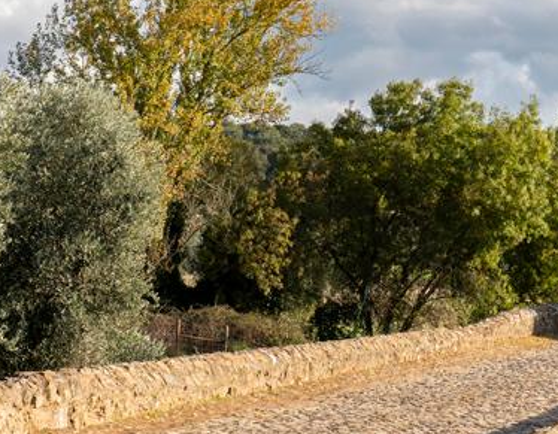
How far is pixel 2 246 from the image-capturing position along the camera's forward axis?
659 inches

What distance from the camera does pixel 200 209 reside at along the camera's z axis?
39361 millimetres

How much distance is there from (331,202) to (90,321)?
1754 cm

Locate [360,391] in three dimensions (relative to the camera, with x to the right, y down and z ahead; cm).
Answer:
(118, 253, 1783)

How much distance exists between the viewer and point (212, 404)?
50.3 feet

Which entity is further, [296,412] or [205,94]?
[205,94]

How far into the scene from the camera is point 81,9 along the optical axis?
106 feet

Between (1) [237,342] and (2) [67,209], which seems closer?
(2) [67,209]

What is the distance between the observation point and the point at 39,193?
2014 centimetres

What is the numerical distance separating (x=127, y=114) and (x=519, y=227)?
683 inches

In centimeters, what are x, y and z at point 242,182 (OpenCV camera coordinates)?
(-121, -115, 4171)

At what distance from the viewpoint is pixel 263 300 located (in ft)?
125

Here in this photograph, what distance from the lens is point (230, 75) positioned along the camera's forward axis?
33.8m

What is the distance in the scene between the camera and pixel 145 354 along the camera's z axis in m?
21.3

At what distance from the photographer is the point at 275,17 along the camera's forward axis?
34550mm

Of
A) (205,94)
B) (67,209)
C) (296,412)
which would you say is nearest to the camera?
(296,412)

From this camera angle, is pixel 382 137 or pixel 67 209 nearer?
pixel 67 209

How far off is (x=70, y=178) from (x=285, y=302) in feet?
59.3

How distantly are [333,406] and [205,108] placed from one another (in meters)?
18.4

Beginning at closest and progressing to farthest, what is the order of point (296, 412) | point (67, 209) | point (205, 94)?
point (296, 412)
point (67, 209)
point (205, 94)

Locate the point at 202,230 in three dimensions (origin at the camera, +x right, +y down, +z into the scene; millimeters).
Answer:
(-2342, 413, 38224)

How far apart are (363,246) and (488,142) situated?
4.86 meters

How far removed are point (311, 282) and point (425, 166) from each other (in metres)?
5.32
